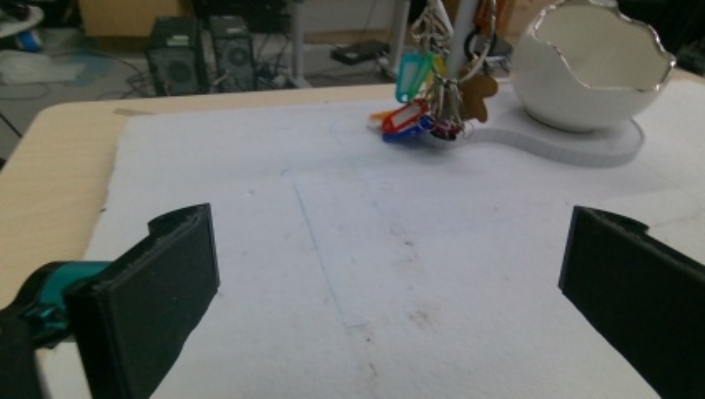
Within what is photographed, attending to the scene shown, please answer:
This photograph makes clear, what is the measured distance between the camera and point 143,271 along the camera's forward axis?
0.198 ft

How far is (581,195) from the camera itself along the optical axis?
1.000ft

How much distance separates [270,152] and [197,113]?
0.099m

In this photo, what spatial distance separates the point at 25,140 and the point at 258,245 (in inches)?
10.71

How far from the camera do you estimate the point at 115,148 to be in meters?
0.331

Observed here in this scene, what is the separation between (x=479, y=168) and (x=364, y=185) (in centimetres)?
10.9

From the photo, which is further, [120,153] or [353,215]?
[120,153]

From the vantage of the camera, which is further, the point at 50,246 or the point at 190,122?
the point at 190,122

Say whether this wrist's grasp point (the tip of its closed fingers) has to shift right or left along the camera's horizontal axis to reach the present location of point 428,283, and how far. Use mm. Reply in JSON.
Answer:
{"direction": "right", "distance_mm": 37}

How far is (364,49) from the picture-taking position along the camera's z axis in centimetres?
229.3

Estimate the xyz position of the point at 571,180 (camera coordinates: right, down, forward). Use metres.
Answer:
(0.195, -0.017, 0.321)

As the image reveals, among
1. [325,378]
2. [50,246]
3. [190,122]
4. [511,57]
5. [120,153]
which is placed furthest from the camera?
[511,57]

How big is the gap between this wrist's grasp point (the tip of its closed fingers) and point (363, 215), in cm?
14.9

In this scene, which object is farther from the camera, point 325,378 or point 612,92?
point 612,92

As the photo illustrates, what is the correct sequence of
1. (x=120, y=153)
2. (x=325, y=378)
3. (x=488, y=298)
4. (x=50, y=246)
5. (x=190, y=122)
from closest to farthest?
(x=325, y=378)
(x=488, y=298)
(x=50, y=246)
(x=120, y=153)
(x=190, y=122)

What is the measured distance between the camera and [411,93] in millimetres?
328

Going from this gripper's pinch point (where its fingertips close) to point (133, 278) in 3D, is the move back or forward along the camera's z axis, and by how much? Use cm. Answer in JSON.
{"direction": "back", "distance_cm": 5.6}

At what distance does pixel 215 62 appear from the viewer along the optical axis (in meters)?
1.636

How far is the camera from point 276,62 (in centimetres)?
203.5

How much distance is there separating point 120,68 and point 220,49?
849mm

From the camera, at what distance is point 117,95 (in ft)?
5.550

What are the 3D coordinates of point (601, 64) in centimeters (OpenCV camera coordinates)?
(26.5, -14.5, 38.2)

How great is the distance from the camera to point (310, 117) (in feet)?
1.195

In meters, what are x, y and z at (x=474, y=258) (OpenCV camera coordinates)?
(0.081, 0.039, 0.240)

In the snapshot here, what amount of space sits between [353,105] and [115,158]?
9.05 inches

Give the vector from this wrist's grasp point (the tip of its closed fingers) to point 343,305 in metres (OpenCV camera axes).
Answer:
(-0.015, 0.053, 0.091)

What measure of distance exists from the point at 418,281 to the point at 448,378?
0.058 m
